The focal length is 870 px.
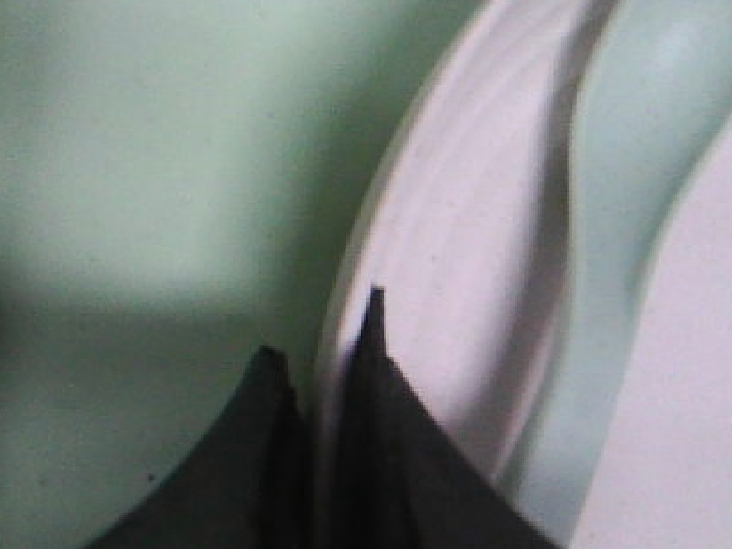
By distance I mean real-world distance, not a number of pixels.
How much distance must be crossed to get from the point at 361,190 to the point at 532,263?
3.6 cm

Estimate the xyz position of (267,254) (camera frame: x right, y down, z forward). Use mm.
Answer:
(-16, -3, 140)

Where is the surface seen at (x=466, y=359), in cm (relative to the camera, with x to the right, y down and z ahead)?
(1.8, 1.5, 15.7)

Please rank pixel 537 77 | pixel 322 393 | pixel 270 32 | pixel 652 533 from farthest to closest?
pixel 652 533 → pixel 537 77 → pixel 270 32 → pixel 322 393

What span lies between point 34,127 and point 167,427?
0.05 m

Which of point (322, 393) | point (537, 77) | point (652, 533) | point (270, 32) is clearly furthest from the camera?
point (652, 533)

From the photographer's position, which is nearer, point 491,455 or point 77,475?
point 77,475

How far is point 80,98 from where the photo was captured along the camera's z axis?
121 mm

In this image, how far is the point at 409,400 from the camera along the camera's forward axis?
0.335 feet

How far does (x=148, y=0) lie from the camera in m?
0.13

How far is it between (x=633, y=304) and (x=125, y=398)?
0.10 metres

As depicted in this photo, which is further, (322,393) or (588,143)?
(588,143)

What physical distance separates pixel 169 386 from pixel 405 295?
0.04m

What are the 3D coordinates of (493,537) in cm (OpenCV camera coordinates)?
(1.1, 2.2, 7.6)

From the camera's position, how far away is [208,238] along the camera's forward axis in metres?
0.13

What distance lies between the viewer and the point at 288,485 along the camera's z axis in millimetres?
105

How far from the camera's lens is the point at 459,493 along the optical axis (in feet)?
0.27

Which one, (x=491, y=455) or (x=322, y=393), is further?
(x=491, y=455)

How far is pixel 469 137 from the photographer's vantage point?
15.4 centimetres

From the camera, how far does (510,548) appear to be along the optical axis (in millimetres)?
75

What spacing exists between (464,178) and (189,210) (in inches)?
2.00

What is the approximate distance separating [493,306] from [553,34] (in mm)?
52

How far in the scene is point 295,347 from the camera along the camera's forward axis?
144mm
